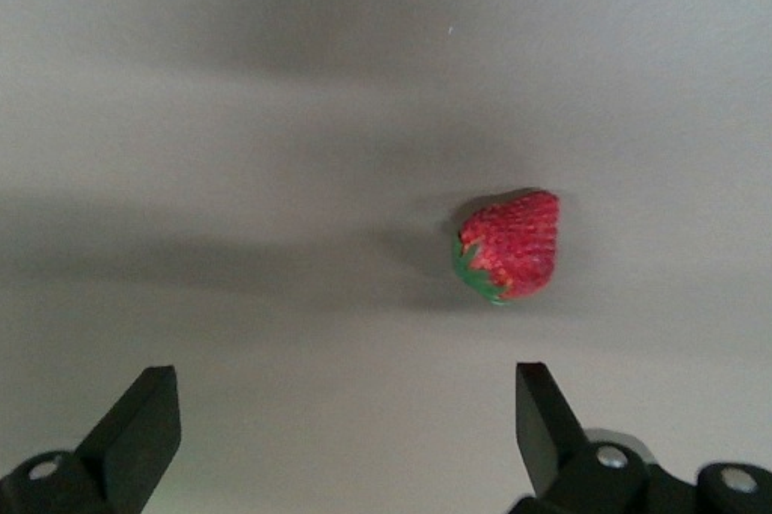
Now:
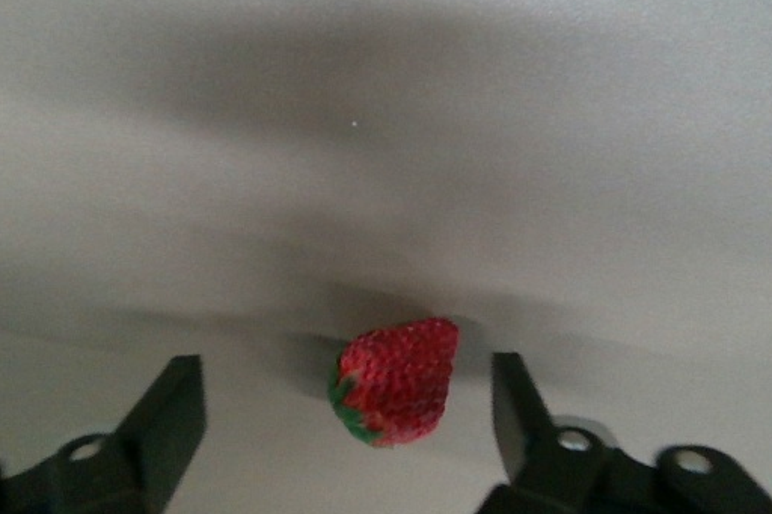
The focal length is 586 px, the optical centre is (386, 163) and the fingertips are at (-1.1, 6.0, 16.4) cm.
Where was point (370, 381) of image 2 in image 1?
[492, 245]
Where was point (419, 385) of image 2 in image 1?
[533, 245]
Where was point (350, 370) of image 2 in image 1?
[472, 240]
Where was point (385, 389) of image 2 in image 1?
[506, 251]
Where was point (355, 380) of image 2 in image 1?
[478, 247]
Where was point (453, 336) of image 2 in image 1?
[554, 205]
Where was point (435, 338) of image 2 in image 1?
[539, 207]
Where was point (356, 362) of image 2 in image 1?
[476, 233]
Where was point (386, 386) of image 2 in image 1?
[507, 248]
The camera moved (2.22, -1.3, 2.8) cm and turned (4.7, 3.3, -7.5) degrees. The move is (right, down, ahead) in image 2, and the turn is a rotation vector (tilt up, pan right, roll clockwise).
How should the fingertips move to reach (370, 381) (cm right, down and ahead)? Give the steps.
In image 1: (492, 245)
Lens distortion: small
Corrected for the turn = (492, 245) rotated by (-4.7, -3.3, 7.5) degrees = (444, 305)
Parallax in y = 305 - 381 = -76 px
Pixels from centre = 305 - 163 = 142 px
Depth = (focal length × move down - pixels from centre × move ahead) / parallax = (586 × (-1.3) - 142 × 2.8) / (-76) = (-761.8 - 397.6) / (-76) = -1159.4 / (-76) = 15.3 cm
Right of the camera = (x - centre x) × depth / focal length = (370 - 386) × 15.3 / 586 = -0.4 cm
Down from the camera = (y - centre y) × depth / focal length = (381 - 163) × 15.3 / 586 = 5.7 cm
From the fingertips = (right, down, depth) - fingertips = (-0.4, 5.7, 15.3) - (-1.1, 6.0, 16.4) = (0.7, -0.3, -1.1) cm
Between the fingers? yes
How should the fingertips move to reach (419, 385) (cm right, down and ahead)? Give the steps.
In image 1: (533, 245)
Lens distortion: small
Corrected for the turn = (533, 245) rotated by (-4.7, -3.3, 7.5) degrees = (485, 310)
Parallax in y = 310 - 385 = -75 px
Pixels from centre = 310 - 163 = 147 px
Depth = (focal length × move down - pixels from centre × move ahead) / parallax = (586 × (-1.3) - 147 × 2.8) / (-75) = (-761.8 - 411.6) / (-75) = -1173.4 / (-75) = 15.6 cm
Right of the camera = (x - centre x) × depth / focal length = (419 - 386) × 15.6 / 586 = 0.9 cm
Down from the camera = (y - centre y) × depth / focal length = (385 - 163) × 15.6 / 586 = 5.9 cm
From the fingertips = (right, down, depth) - fingertips = (0.9, 5.9, 15.6) - (-1.1, 6.0, 16.4) = (2.0, -0.1, -0.8) cm
Between the fingers? yes
